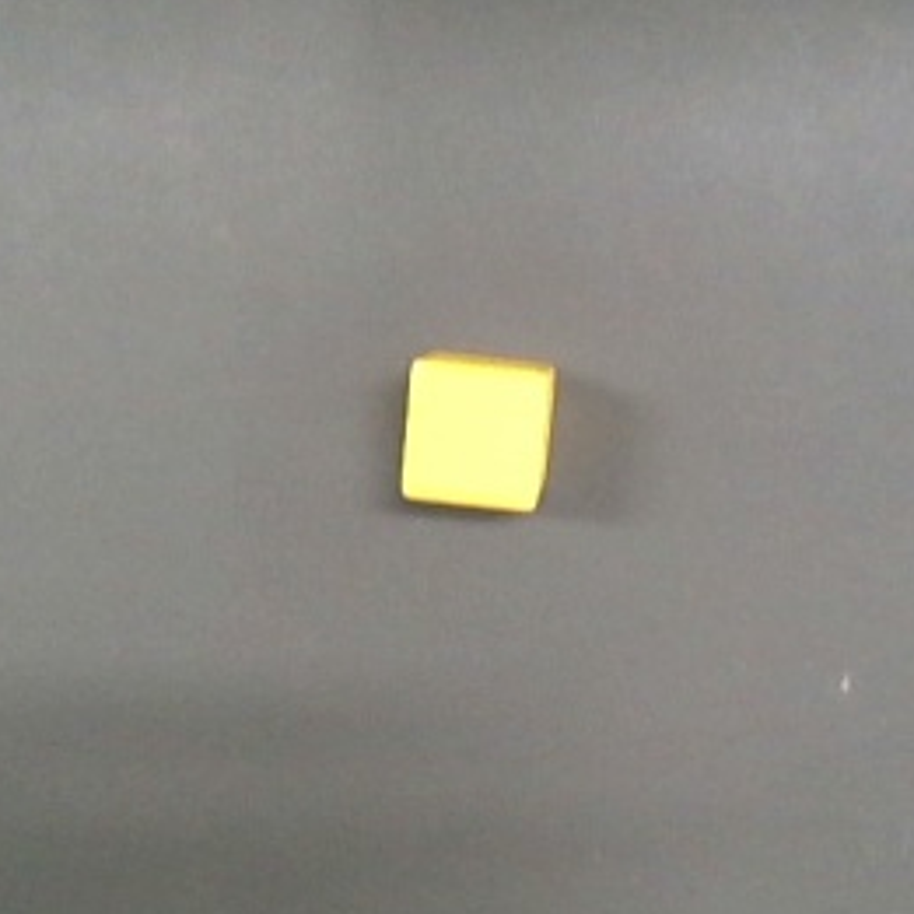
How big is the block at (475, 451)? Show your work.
Physical size ≈ 5.4 cm
Edge pixels: (470, 505), (485, 358)
Size in pixels = √((485 − 470)² + (505 − 358)²) = 148 px
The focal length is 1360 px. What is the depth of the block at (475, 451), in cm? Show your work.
Distance = focal length × physical size / size in pixels = 1360 × 5.4 / 148 = 49.6 cm
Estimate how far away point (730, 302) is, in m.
0.532
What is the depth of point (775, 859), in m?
0.568
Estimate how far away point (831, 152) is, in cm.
52.1
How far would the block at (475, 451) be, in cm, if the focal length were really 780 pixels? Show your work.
Distance = focal length × physical size / size in pixels = 780 × 5.4 / 148 = 28.5 cm
